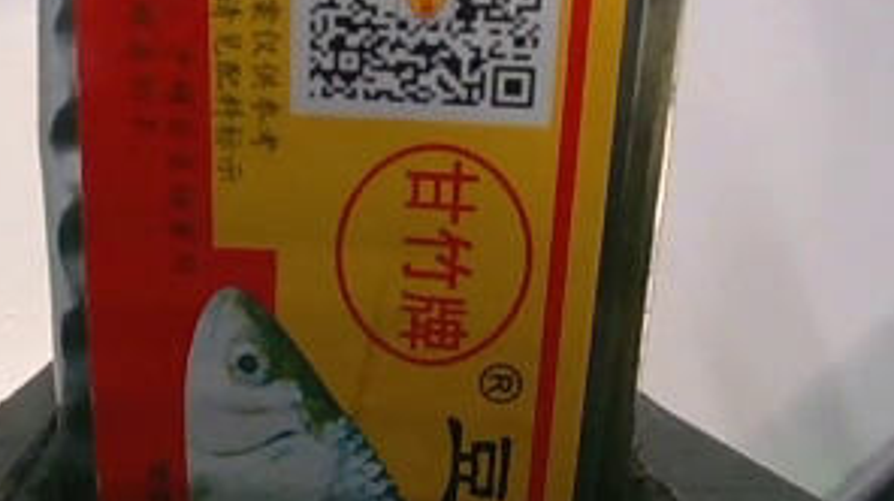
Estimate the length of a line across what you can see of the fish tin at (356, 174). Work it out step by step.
Actual size ~ 4.3 cm
Opposite edges: (44, 159), (656, 189)
Size in pixels = sqrt((656 - 44)**2 + (189 - 159)**2) = 613 px
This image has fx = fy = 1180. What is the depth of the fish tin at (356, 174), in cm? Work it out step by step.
Distance = focal length * actual size / size in pixels = 1180 * 4.3 / 613 = 8.3 cm
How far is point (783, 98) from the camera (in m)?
0.399
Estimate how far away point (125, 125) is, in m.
0.081
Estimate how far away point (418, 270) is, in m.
0.084
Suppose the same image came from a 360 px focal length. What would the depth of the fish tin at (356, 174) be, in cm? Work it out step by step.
Distance = focal length * actual size / size in pixels = 360 * 4.3 / 613 = 2.5 cm
